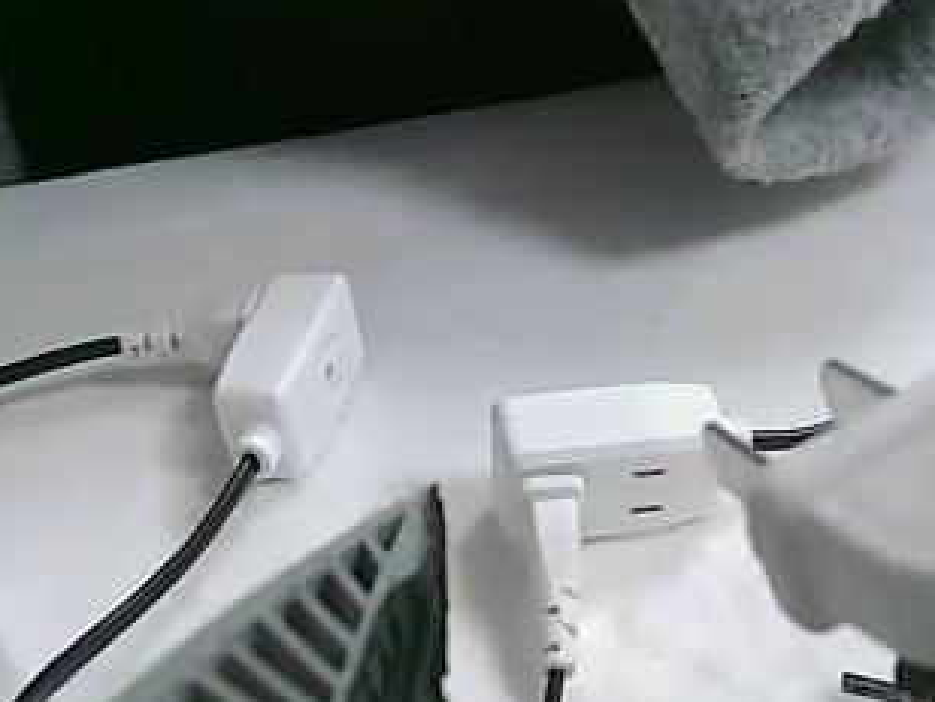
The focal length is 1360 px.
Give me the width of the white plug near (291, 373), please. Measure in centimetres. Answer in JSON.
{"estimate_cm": 2.7}

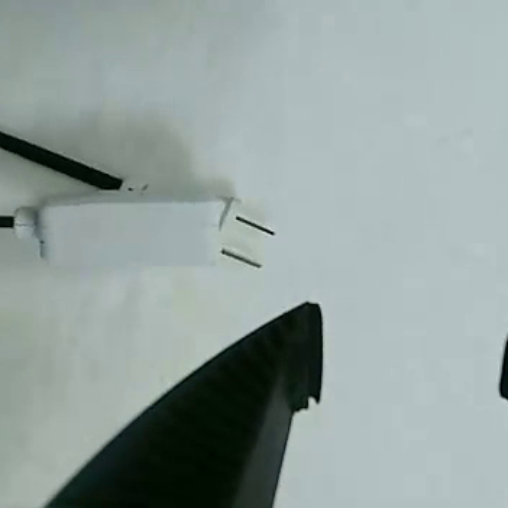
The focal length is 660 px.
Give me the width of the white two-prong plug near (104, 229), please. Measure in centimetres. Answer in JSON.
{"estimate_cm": 2.5}

